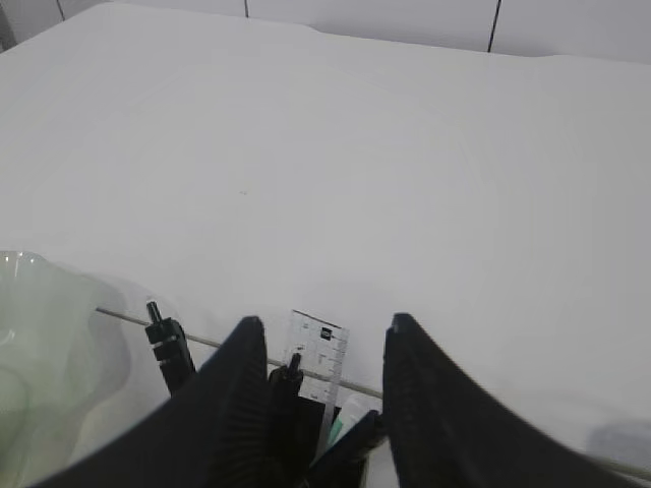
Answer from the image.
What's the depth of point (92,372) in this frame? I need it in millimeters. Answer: approx. 308 millimeters
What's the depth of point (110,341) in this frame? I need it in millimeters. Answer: approx. 378 millimeters
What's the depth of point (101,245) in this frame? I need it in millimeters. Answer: approx. 454 millimeters
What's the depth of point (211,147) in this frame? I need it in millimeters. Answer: approx. 563 millimeters
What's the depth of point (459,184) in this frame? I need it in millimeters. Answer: approx. 500 millimeters
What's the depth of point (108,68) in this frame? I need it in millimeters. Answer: approx. 719 millimeters
